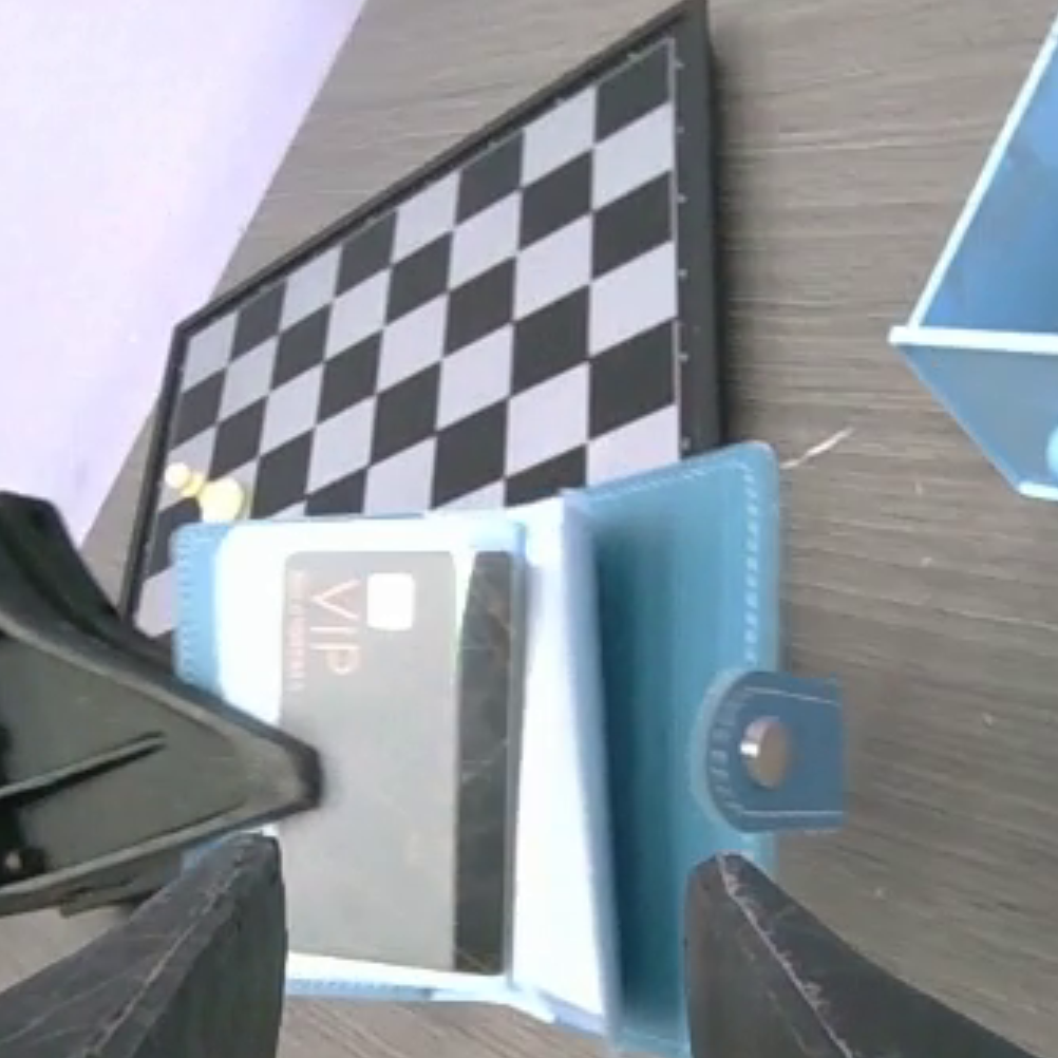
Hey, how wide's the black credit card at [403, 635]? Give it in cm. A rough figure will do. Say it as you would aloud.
Four centimetres.
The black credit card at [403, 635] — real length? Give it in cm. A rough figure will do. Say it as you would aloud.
Eight centimetres.
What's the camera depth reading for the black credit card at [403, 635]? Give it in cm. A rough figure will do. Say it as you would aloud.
Twenty-eight centimetres.
